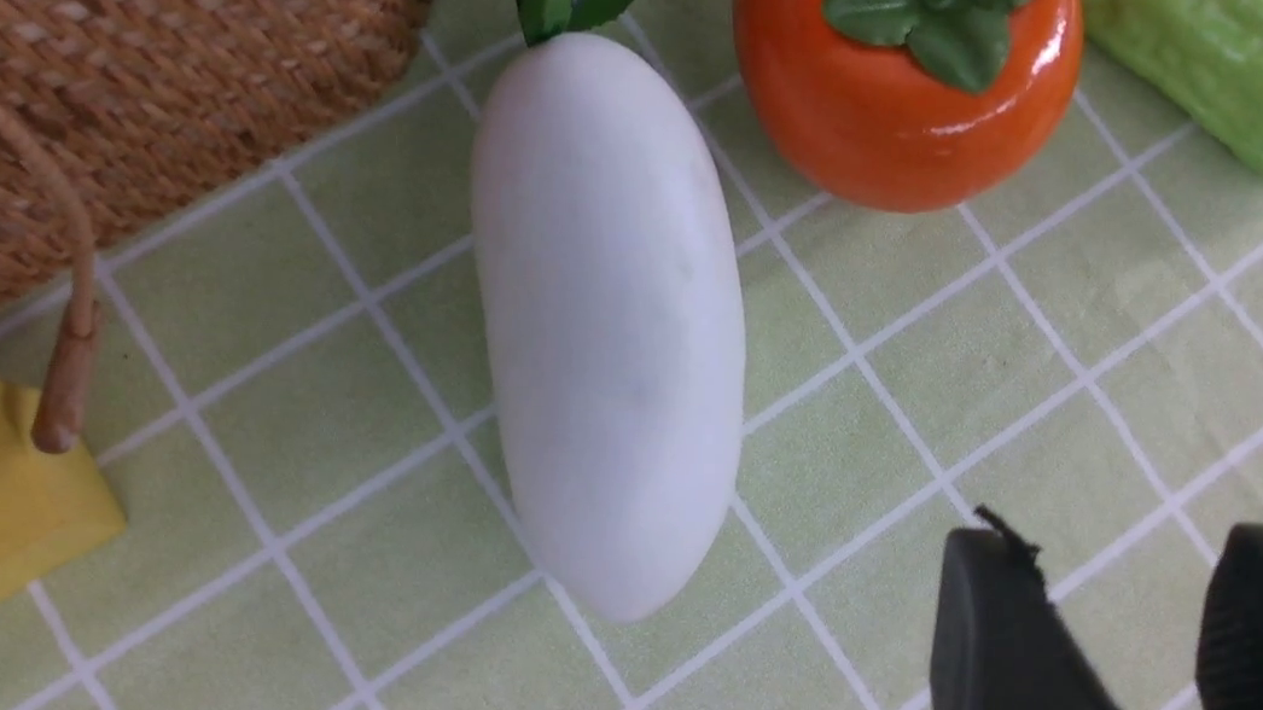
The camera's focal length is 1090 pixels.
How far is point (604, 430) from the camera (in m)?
0.221
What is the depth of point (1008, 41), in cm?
24.0
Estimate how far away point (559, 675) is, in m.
0.261
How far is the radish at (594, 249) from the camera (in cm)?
23.5
